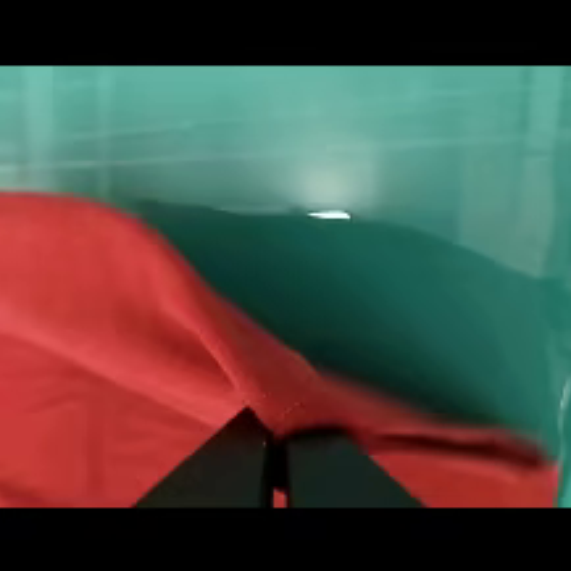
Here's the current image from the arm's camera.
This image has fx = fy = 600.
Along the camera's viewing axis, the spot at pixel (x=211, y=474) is 11.2 centimetres out.
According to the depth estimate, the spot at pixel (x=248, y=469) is 11.6 centimetres from the camera.
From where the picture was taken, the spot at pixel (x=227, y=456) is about 12.1 centimetres away.
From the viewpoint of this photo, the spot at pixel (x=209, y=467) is 11.6 centimetres away.
